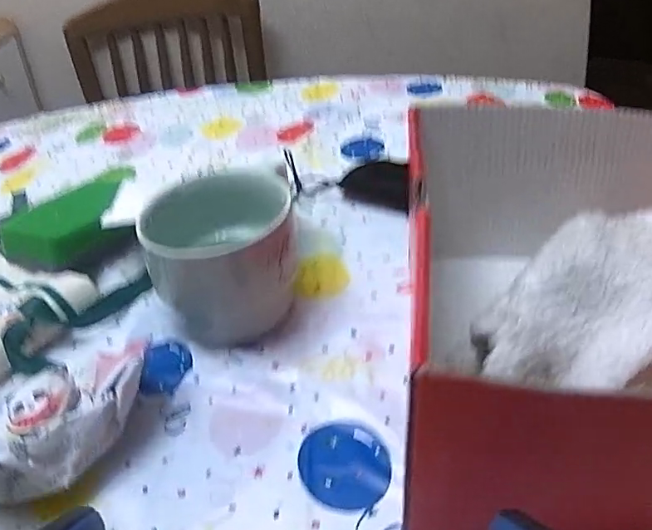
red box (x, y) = (x=646, y=444)
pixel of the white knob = no white knob visible
